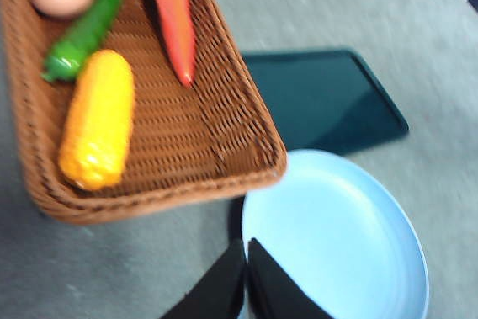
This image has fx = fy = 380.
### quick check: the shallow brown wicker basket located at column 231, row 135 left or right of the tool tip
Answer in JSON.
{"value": "left"}

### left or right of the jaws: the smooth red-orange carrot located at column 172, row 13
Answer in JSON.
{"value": "left"}

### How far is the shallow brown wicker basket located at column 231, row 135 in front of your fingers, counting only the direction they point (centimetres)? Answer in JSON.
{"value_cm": 24.6}

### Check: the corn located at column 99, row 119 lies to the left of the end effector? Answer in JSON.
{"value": true}

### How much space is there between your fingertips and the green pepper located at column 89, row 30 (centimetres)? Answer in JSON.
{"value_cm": 30.8}

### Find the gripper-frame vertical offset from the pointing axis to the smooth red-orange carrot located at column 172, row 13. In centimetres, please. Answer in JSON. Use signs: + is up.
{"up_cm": 7.1}

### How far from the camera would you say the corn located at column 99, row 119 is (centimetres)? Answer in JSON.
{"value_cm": 28.4}

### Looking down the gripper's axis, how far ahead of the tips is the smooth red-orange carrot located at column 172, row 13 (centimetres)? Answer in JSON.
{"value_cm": 31.7}

